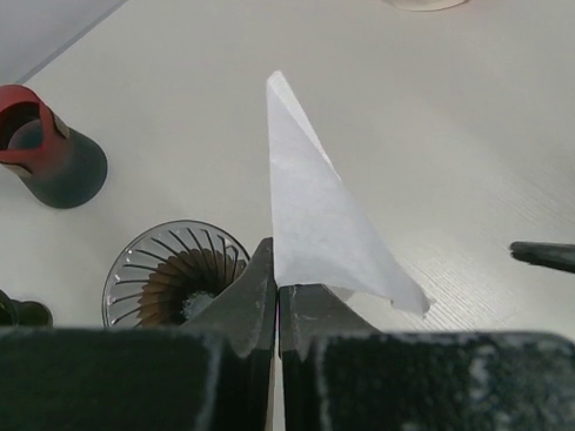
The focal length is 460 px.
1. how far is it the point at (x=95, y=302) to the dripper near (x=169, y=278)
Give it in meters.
0.163
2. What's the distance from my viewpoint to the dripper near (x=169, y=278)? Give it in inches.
14.5
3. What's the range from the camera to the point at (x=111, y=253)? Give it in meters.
0.499
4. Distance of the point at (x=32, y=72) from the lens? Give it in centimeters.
58.8
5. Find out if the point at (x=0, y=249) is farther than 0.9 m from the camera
no
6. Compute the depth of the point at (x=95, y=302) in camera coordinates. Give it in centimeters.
48.3
